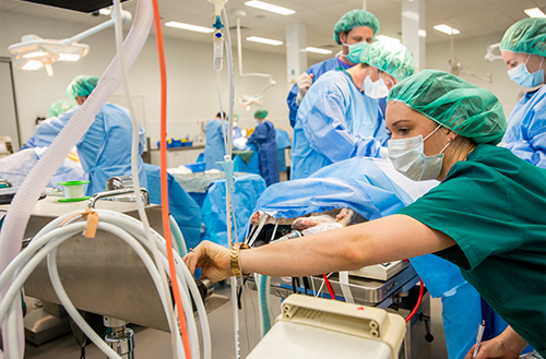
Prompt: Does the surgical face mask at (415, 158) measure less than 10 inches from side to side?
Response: Yes.

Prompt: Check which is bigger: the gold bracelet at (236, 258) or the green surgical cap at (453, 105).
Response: The green surgical cap.

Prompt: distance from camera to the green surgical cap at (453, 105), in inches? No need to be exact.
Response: 47 inches.

